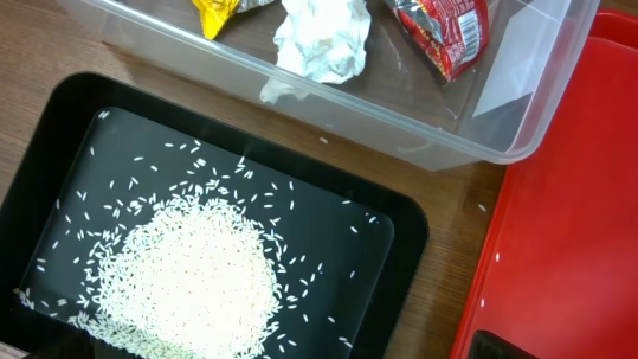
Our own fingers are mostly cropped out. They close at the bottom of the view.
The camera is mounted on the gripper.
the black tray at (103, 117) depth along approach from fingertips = 0.220m
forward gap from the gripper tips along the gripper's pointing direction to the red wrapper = 0.211m
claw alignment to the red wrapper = 0.107m right; 0.074m up
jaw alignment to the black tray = 0.136m left; 0.011m up
